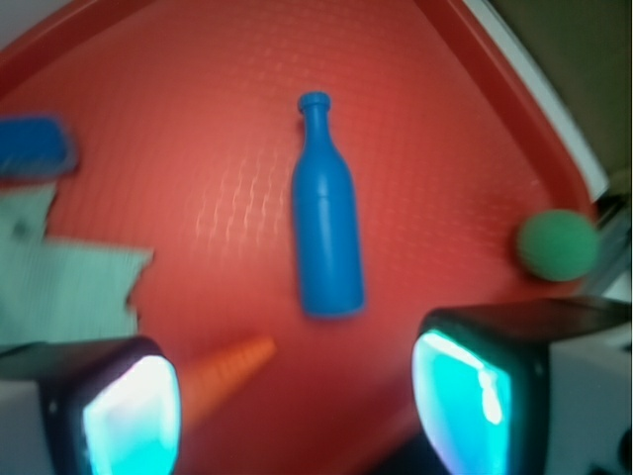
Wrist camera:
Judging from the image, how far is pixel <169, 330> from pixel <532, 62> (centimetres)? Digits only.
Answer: 30.0
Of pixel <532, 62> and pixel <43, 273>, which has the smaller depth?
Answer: pixel <43, 273>
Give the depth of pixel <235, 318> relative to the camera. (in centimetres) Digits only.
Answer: 19.1
